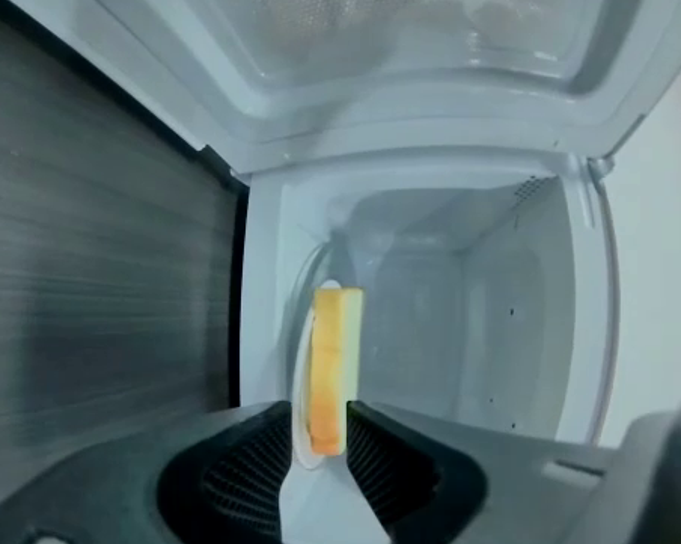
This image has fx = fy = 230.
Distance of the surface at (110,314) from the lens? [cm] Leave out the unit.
7.6
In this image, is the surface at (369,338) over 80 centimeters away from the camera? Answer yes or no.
no
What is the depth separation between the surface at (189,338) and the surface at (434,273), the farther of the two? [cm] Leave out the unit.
20.2
